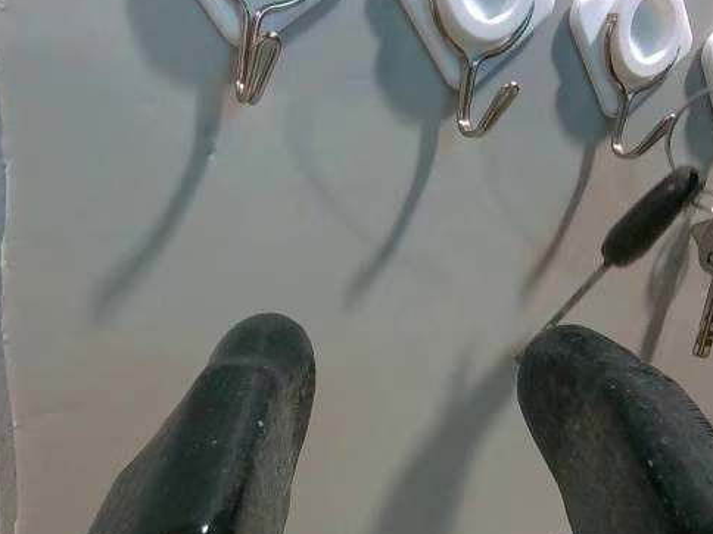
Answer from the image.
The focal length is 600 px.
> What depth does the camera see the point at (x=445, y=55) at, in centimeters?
Depth: 16.4 cm.
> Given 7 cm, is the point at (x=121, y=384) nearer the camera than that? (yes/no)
No
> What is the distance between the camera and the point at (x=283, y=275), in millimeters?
161 mm or so.
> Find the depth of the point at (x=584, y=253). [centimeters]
It's 20.3 cm away.
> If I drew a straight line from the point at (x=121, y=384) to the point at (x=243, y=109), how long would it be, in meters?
Just about 0.074 m.
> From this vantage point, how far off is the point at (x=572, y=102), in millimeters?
I'd estimate 186 mm.
